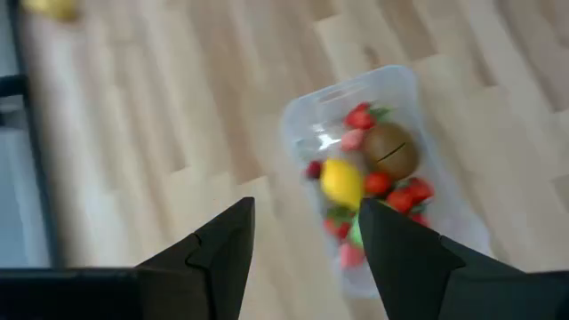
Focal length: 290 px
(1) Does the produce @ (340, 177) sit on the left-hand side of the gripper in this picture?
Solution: No
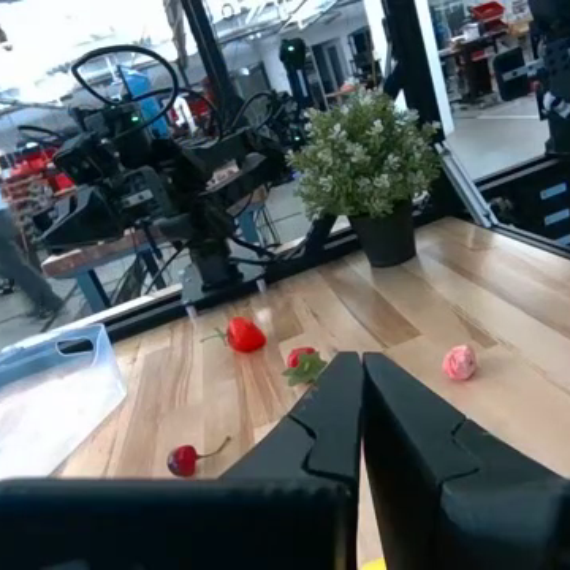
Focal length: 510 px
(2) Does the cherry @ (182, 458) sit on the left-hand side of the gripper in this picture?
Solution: Yes
